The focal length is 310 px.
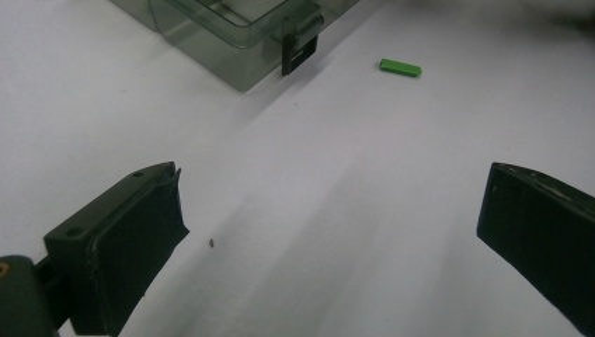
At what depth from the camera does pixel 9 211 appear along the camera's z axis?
0.118 m

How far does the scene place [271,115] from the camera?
15.7 centimetres

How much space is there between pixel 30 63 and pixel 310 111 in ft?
0.472

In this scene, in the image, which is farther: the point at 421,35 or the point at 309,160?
the point at 421,35

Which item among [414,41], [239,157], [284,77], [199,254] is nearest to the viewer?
[199,254]

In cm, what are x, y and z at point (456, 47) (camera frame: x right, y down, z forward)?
(10.8, -8.3, 20.5)

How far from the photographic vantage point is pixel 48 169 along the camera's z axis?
0.128 metres

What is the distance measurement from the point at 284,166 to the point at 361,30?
0.116 m

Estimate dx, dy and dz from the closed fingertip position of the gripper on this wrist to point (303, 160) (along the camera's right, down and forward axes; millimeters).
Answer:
(-7, -6, 36)

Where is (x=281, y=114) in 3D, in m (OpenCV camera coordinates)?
(-0.008, -0.028, 0.159)

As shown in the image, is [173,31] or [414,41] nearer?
[173,31]

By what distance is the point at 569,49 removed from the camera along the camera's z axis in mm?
220

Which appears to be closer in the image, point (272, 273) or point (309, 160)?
point (272, 273)

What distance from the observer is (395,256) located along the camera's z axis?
131mm

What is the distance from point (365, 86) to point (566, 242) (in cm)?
13.1

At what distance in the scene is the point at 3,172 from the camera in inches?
4.93

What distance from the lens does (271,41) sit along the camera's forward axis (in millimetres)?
142

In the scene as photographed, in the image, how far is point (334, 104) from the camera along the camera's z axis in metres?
0.167

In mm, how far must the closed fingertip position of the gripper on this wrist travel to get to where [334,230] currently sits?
34

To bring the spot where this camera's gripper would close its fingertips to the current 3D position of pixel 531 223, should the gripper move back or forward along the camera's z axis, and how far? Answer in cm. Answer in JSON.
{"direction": "back", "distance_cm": 4.3}

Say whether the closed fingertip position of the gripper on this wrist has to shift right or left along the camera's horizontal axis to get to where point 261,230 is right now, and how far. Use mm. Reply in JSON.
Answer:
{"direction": "left", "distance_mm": 25}

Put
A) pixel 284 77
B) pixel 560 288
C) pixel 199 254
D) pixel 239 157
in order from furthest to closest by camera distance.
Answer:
pixel 284 77 → pixel 239 157 → pixel 199 254 → pixel 560 288

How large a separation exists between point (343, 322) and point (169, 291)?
2.62 inches

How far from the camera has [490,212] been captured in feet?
0.260

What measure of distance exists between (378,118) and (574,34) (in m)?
0.193

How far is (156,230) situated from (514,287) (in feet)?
0.481

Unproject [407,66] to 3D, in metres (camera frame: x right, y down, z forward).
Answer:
(0.066, -0.062, 0.183)
